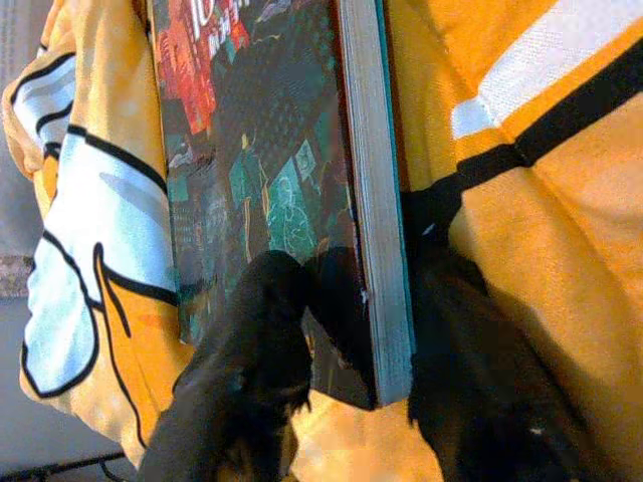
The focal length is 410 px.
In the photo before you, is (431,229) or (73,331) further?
(73,331)

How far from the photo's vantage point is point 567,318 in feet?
0.248

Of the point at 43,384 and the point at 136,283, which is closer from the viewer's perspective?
the point at 136,283

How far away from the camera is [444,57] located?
0.091 meters

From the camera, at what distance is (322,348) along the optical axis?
0.100 m

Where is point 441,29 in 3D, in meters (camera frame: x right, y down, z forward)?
(0.028, -0.047, 0.091)

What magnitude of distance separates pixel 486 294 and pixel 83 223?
0.222 m

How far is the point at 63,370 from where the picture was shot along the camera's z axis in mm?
259

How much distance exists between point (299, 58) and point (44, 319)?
0.255 m

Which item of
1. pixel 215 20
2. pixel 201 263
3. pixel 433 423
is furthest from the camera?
pixel 201 263

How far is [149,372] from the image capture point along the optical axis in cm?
20.8

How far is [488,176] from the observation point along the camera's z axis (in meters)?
0.086

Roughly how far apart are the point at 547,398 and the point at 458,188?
4.5cm

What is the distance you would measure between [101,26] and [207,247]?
0.158 meters

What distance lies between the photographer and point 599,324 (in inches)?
2.88

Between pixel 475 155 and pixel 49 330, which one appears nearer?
pixel 475 155

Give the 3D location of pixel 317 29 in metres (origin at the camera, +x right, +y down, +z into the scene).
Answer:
(0.000, -0.047, 0.093)

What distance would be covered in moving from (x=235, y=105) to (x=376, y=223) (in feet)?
0.254

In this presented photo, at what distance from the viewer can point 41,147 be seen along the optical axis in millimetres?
299

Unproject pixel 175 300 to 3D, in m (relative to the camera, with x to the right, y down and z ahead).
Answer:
(-0.072, 0.031, 0.204)

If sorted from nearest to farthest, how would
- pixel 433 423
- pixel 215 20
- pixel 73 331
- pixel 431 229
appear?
pixel 433 423 → pixel 431 229 → pixel 215 20 → pixel 73 331

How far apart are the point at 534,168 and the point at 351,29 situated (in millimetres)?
49

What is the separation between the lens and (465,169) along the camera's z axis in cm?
8.8
